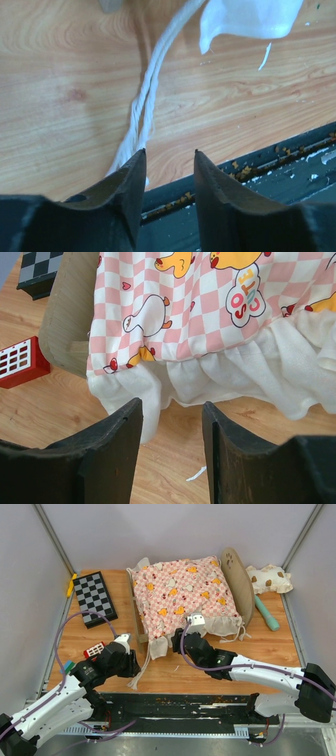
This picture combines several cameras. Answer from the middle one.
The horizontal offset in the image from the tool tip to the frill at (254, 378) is 3 inches to the right.
